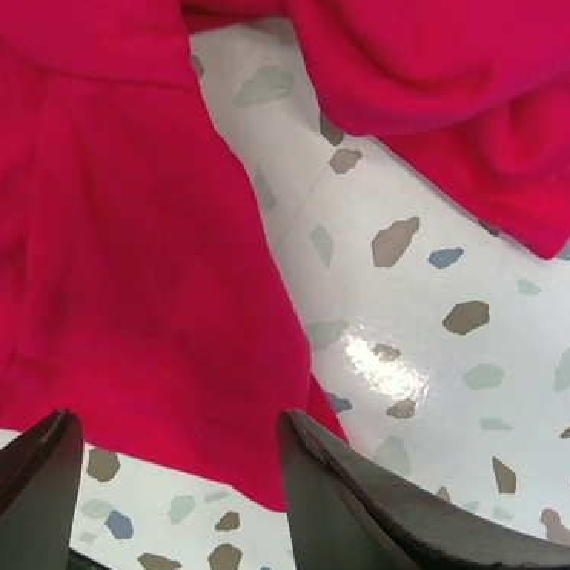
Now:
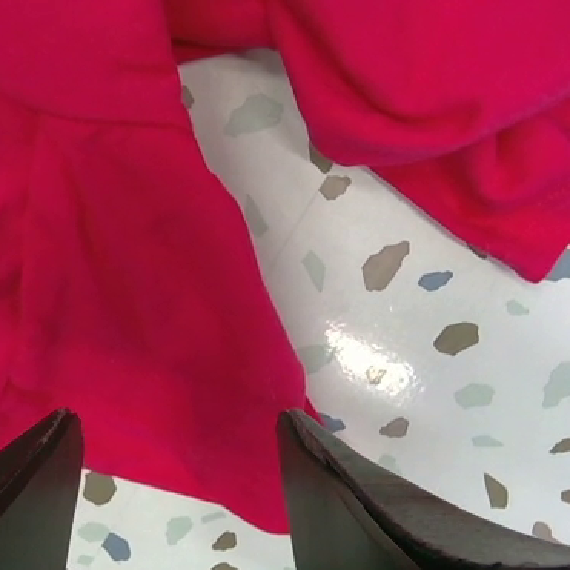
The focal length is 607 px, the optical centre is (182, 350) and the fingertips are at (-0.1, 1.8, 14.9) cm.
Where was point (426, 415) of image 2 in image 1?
[434, 396]
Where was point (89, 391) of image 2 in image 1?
[94, 364]
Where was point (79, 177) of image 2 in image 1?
[86, 138]
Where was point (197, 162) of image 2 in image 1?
[205, 124]
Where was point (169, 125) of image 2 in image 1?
[177, 85]
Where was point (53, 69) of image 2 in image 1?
[61, 26]
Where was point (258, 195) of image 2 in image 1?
[268, 168]
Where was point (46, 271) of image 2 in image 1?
[53, 236]
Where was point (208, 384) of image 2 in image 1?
[212, 357]
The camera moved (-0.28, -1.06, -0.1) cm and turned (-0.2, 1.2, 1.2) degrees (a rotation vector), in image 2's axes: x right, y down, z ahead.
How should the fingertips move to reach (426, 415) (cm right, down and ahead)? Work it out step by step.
Match in image 1: (434, 396)
Lens distortion: small
Corrected for the turn = (434, 396) rotated by (0.2, -1.2, -1.2) degrees = (420, 388)
Shift in y = 388 - 415 = -27 px
Pixels from centre = 388 - 350 = 38 px
Depth = (focal length * move down - pixels from centre * move ahead) / shift = (607 * (-1.06) - 38 * (-0.1)) / (-27) = (-643.42 - (-3.8)) / (-27) = -639.62 / (-27) = 23.7 cm
Right of the camera = (x - centre x) * depth / focal length = (426 - 182) * 23.7 / 607 = 9.5 cm
Down from the camera = (y - centre y) * depth / focal length = (415 - 350) * 23.7 / 607 = 2.5 cm
Offset = (right, down, depth) - fingertips = (9.5, 2.5, 23.7) - (-0.1, 1.8, 14.9) = (9.6, 0.7, 8.8) cm
Between the fingers? no
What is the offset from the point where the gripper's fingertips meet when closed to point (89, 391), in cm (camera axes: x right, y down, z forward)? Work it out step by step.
Match in image 1: (94, 364)
Lens distortion: small
Corrected for the turn = (94, 364) rotated by (0.2, -1.2, -1.2) degrees = (81, 364)
Shift in y = 364 - 391 = -27 px
Pixels from centre = 364 - 350 = 14 px
Depth = (focal length * move down - pixels from centre * move ahead) / shift = (607 * (-1.06) - 14 * (-0.1)) / (-27) = (-643.42 - (-1.4)) / (-27) = -642.02 / (-27) = 23.8 cm
Right of the camera = (x - centre x) * depth / focal length = (89 - 182) * 23.8 / 607 = -3.6 cm
Down from the camera = (y - centre y) * depth / focal length = (391 - 350) * 23.8 / 607 = 1.6 cm
Offset = (right, down, depth) - fingertips = (-3.6, 1.6, 23.8) - (-0.1, 1.8, 14.9) = (-3.5, -0.2, 8.9) cm
Between the fingers? no
